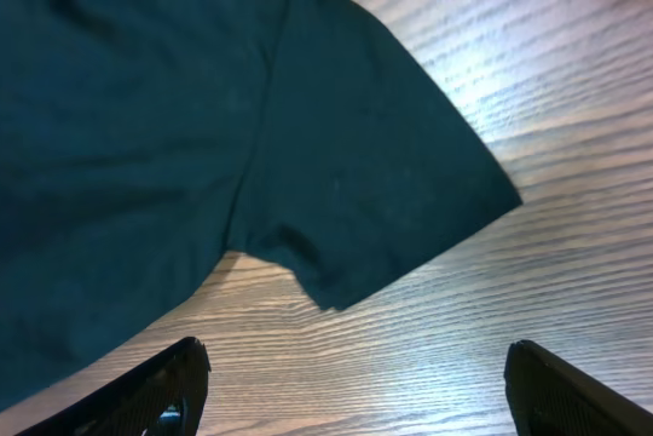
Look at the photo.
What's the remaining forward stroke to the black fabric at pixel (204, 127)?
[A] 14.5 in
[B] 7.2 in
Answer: [B] 7.2 in
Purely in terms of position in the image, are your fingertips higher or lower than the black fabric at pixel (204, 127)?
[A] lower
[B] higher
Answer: [A] lower
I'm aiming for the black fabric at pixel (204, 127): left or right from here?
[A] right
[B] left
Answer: [B] left
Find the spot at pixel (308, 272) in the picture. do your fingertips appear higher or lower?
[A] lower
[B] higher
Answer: [A] lower
